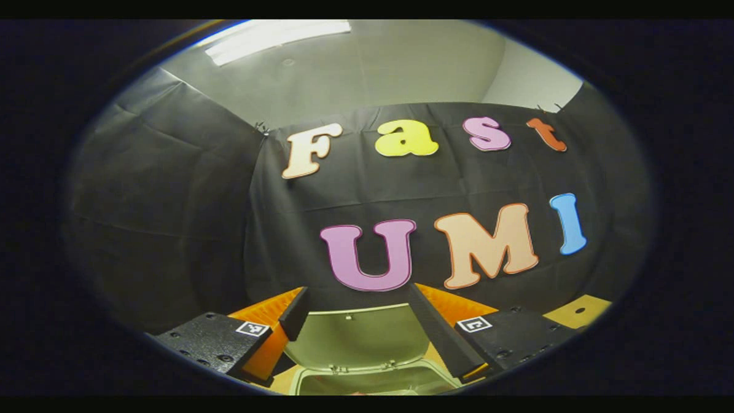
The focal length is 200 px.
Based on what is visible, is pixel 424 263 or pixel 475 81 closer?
pixel 424 263

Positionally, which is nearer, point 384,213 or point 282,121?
point 384,213

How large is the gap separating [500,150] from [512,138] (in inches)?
4.87

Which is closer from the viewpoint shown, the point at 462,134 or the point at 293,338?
the point at 293,338

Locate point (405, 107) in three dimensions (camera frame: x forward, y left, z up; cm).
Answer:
(82.2, -19.0, 54.6)

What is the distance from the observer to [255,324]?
0.218ft

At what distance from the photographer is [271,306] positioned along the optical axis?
3.84 inches

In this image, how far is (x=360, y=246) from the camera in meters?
0.597

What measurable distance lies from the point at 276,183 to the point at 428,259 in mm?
683

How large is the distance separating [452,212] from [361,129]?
562 millimetres

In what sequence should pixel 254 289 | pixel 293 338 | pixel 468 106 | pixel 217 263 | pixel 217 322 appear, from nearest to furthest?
pixel 217 322, pixel 293 338, pixel 217 263, pixel 254 289, pixel 468 106

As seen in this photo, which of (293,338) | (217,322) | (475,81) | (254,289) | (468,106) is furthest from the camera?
(475,81)

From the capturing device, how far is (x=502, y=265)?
1.559ft

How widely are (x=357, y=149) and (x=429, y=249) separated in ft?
1.661

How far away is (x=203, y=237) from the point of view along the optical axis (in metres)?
0.462

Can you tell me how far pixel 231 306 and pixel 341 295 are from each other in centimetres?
43.1

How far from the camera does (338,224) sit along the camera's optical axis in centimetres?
63.4

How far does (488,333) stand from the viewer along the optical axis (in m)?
0.054

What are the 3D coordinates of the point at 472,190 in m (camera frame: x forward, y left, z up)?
(0.573, -0.350, 0.060)

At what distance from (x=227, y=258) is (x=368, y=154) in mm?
700

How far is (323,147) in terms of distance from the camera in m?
0.799

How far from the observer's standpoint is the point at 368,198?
64.3 centimetres

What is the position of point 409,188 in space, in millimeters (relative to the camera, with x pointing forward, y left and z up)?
(626, -140, 68)
